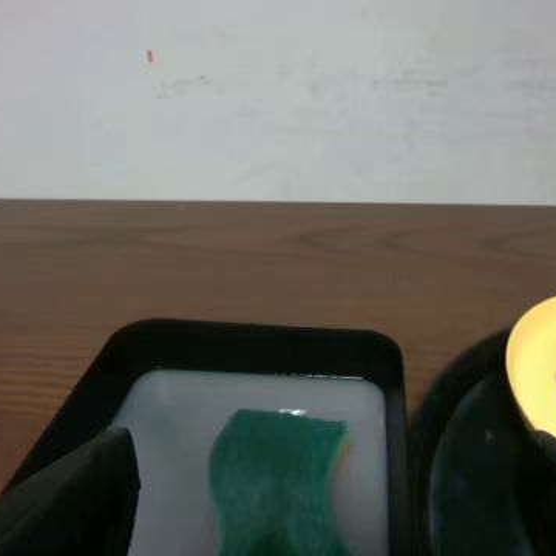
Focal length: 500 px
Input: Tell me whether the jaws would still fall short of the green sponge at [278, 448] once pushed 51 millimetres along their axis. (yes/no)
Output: yes
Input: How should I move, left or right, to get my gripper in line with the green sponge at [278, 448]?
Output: left
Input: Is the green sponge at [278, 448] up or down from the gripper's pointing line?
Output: down
